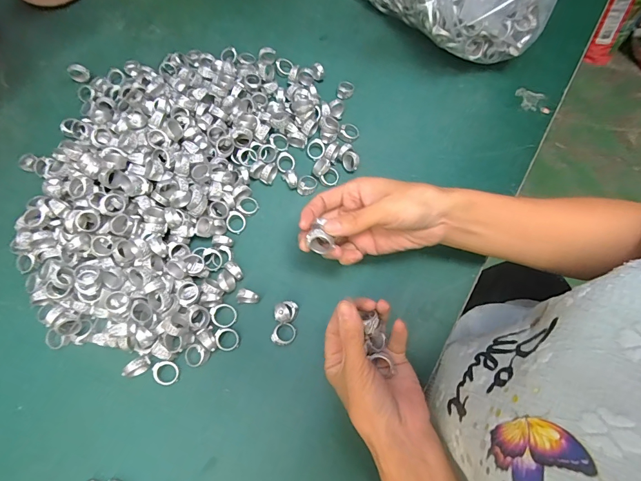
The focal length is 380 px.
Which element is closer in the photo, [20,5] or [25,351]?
[25,351]

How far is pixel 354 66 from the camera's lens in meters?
0.481

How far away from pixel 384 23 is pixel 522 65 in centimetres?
19.0

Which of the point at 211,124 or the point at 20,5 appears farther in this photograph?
the point at 20,5

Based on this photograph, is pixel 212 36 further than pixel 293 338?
Yes

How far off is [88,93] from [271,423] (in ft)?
1.438

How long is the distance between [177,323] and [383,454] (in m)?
0.212

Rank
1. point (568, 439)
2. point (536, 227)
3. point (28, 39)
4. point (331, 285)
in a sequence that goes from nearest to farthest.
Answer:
point (568, 439), point (536, 227), point (331, 285), point (28, 39)

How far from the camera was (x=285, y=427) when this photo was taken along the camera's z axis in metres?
0.337

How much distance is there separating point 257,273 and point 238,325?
0.055m

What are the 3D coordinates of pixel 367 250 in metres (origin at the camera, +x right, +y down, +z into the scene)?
(0.043, 0.009, 0.342)

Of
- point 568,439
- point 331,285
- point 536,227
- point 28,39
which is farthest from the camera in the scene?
point 28,39

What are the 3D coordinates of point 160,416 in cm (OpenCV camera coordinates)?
(-14.4, 16.0, 34.0)

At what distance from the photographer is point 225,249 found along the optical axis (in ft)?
1.259

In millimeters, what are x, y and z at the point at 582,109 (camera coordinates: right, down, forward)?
(1005, -501, 1439)

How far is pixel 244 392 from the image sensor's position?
345 mm

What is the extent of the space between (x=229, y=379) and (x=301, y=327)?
3.20 inches

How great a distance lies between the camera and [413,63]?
486 millimetres

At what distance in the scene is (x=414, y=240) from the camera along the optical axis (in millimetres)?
328

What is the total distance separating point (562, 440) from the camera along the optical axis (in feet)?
0.615

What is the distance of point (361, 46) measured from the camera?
50.0cm

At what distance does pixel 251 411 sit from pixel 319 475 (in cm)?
8.0

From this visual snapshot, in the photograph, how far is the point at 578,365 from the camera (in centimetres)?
20.4
